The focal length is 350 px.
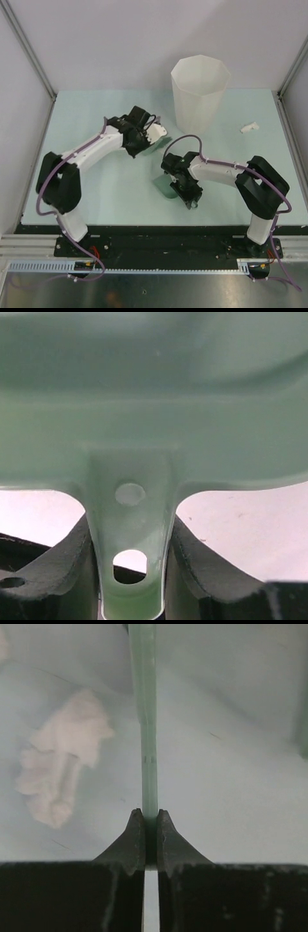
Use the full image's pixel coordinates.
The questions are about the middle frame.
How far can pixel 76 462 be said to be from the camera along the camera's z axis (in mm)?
96

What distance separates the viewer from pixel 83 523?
121 millimetres

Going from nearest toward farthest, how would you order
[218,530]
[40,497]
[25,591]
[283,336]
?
[25,591]
[283,336]
[40,497]
[218,530]

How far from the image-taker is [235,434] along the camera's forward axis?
98 millimetres

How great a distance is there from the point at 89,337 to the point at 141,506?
48 millimetres

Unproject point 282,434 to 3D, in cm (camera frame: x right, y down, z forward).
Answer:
(3.5, -0.8, 9.6)

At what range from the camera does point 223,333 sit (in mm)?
90

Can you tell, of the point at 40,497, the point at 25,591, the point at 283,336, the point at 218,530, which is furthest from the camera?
the point at 218,530

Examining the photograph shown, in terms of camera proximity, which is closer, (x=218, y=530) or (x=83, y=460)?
(x=83, y=460)

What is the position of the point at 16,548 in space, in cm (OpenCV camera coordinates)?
(-8.3, 5.0, 20.2)

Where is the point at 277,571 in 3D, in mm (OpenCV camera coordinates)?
(80, 69, 225)

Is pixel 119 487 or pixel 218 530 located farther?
pixel 218 530

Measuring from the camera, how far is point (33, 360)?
9.3cm

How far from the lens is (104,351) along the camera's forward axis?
0.092 meters

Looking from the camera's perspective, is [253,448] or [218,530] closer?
[253,448]

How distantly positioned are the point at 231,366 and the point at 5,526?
136mm

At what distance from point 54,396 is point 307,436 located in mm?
71

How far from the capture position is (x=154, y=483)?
0.317ft

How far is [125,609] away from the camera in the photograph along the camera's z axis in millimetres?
125

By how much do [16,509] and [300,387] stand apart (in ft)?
0.426

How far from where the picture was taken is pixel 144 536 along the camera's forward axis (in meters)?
0.106

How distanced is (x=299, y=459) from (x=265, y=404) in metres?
0.018

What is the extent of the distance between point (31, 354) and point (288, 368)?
70mm
